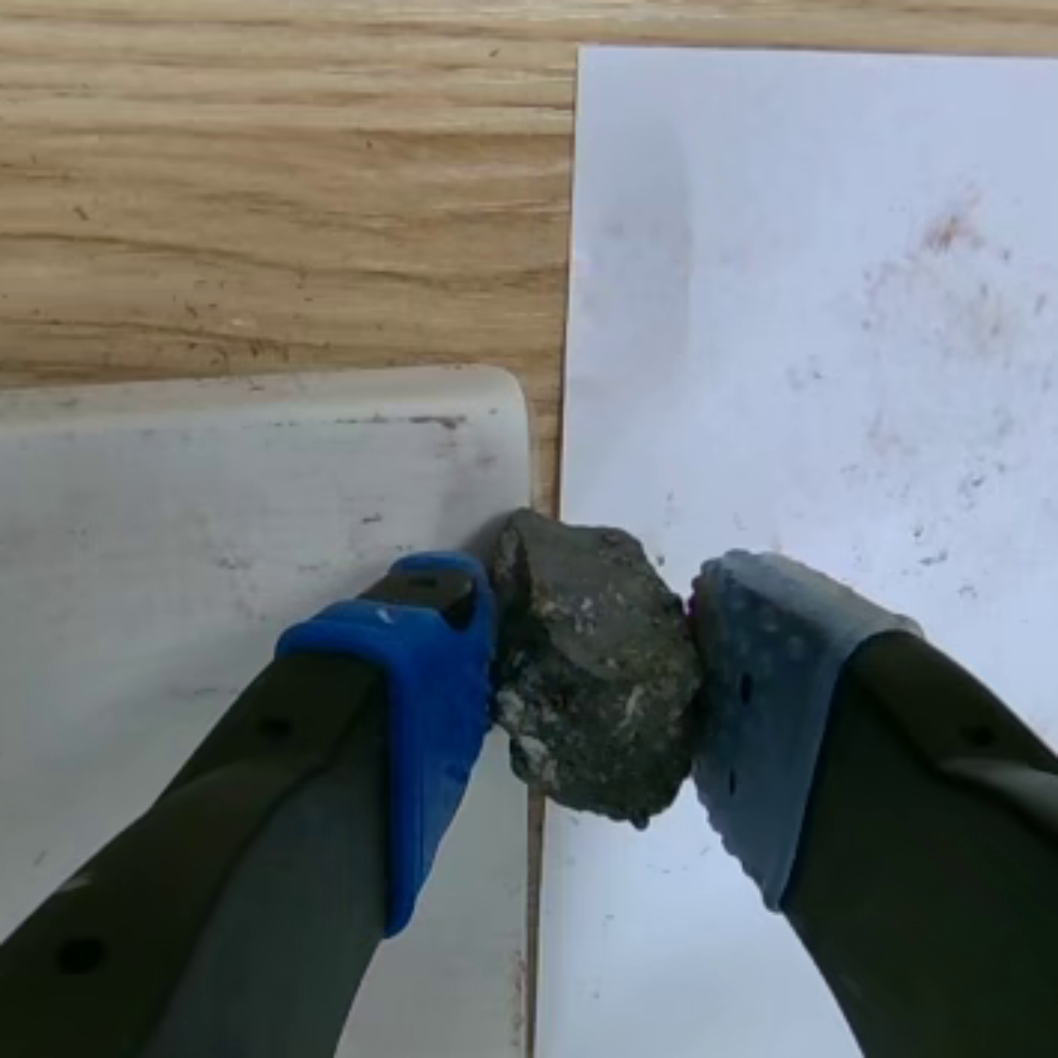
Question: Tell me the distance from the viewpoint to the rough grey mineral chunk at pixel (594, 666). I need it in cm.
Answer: 12.9

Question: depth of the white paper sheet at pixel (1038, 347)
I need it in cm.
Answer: 13.6

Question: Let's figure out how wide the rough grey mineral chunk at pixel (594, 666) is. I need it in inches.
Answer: 0.9

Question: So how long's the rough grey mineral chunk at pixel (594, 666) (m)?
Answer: 0.034

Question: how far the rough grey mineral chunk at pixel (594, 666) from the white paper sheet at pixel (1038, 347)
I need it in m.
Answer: 0.065

